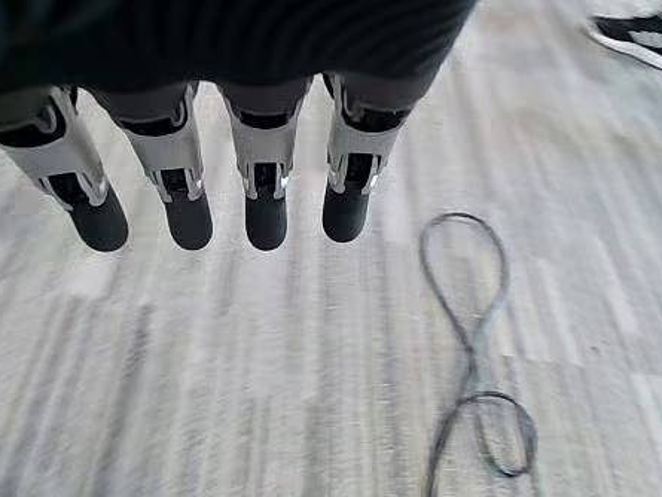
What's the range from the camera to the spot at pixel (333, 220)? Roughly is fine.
14 centimetres.
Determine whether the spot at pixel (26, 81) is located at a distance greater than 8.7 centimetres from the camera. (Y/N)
N.
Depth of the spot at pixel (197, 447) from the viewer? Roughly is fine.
39 centimetres.
